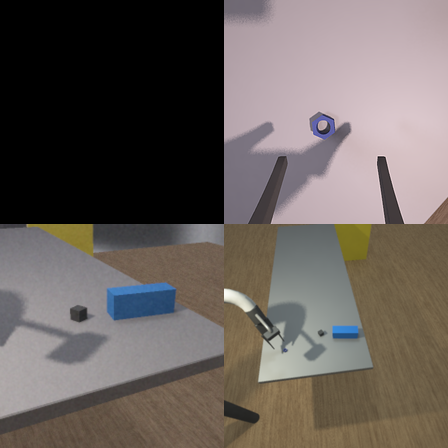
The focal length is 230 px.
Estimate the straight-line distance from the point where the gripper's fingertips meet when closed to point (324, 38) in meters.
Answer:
0.114

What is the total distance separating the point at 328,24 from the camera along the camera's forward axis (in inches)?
8.30

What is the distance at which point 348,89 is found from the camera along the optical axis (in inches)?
8.44

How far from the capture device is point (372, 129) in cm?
21.6

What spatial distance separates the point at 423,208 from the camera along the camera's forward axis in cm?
21.9

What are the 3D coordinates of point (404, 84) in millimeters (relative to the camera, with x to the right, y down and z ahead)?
(63, -26, 211)

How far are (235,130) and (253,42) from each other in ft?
0.274

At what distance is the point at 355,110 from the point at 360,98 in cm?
1.2

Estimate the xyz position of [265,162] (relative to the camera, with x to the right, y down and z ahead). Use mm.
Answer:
(-66, 47, 224)

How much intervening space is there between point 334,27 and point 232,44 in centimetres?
9.5

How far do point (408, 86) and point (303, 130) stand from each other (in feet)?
0.346

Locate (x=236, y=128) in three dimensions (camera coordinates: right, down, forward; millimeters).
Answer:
(-93, 15, 223)

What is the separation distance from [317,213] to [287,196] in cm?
3.2

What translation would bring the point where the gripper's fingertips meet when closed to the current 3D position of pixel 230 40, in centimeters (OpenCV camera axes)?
(-9.4, -9.7, 6.2)

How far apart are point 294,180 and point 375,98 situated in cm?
10.9

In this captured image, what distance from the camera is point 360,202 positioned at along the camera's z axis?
8.72 inches

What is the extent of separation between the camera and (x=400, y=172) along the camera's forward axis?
21.7cm

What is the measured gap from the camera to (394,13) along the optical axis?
0.207 meters

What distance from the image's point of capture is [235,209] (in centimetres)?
22.9

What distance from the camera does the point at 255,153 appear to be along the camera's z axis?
0.224 m
